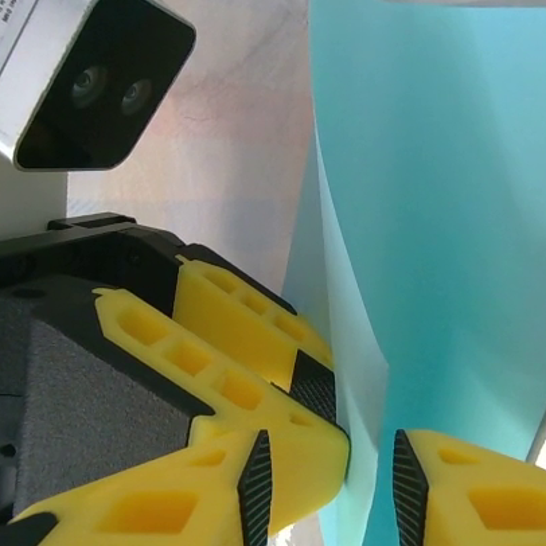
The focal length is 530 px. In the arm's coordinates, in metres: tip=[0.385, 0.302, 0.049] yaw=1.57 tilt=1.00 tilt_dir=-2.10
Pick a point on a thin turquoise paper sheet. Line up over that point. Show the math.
Thin turquoise paper sheet: at (483, 133)
Going straight down, the gripper lands at: (464, 417)
Offset right in the picture ≈ 0.007 m
Offset up in the picture ≈ 0.059 m
Picture right, in the arm's axes = (cos(yaw), sin(yaw)) = (cos(1.57), sin(1.57)) = (0.001, 1.000)
Picture up, in the arm's axes = (-sin(yaw), cos(yaw)) = (-1.000, 0.001)
Move = offset right × picture right + offset up × picture up = 0.007 × (0.001, 1.000) + 0.059 × (-1.000, 0.001) = (-0.059, 0.007) m
Target = tip + move = (0.385, 0.302) + (-0.059, 0.007) = (0.326, 0.309) m
Length of the move = √((-0.059)² + 0.007²) = 0.059 m
Lined up to begin with (within 0.02 m)? 0.059 ≥ 0.02, so no
